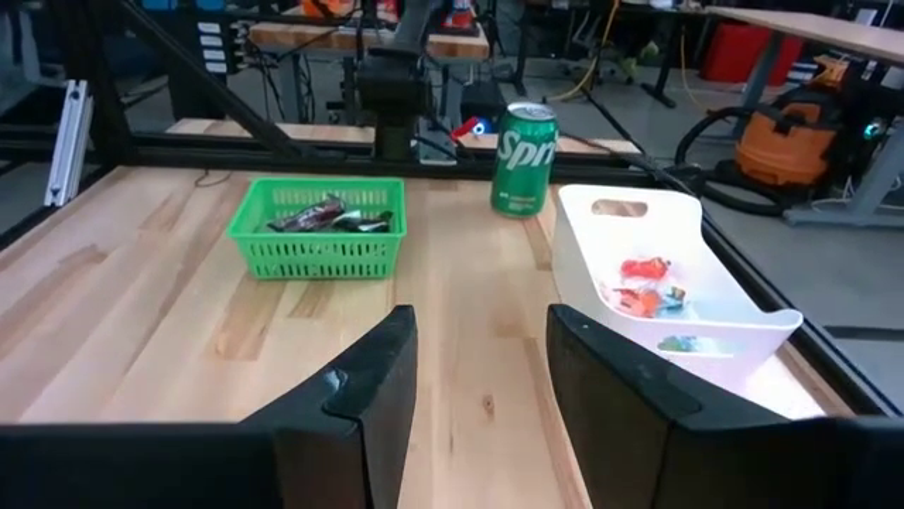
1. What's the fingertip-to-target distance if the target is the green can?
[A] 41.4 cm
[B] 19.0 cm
[A]
